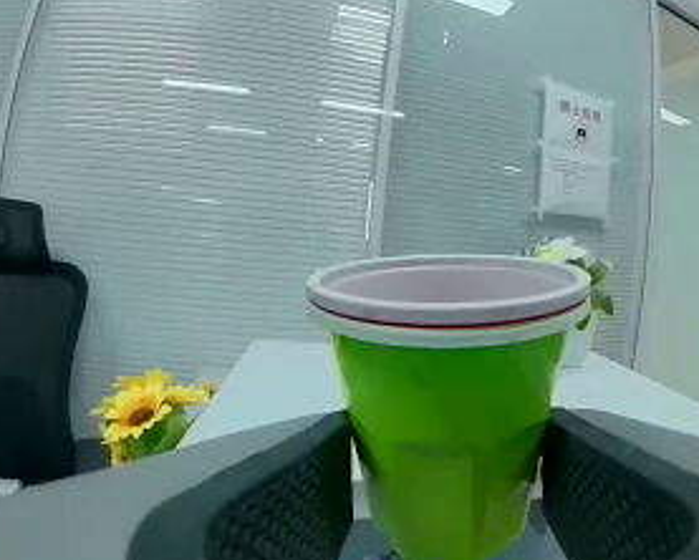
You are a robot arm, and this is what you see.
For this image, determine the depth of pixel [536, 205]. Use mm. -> 1175 mm
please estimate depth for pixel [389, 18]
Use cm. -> 102.2 cm
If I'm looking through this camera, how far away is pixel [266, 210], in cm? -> 108.9 cm
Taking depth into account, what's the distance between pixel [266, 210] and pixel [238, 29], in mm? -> 546 mm
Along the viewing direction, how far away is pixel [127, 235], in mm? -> 1060 mm
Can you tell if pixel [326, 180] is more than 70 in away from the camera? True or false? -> false
